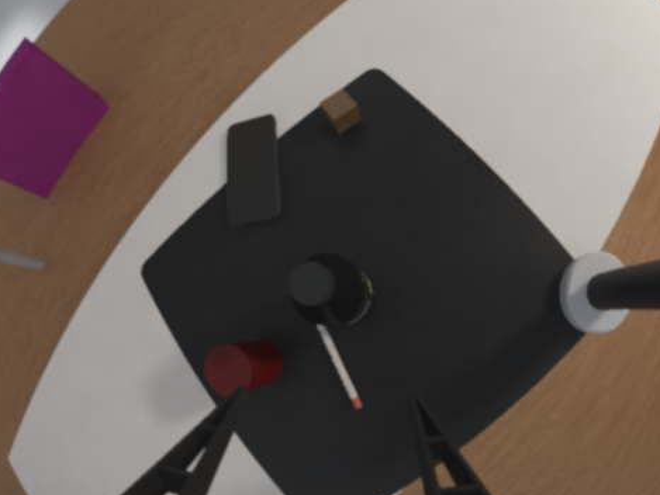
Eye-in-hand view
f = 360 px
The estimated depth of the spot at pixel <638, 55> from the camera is 35 centimeters.
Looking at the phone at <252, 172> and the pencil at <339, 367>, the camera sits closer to the pencil.
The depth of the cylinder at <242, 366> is 31 centimeters.
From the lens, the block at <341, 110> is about 40 centimeters away.
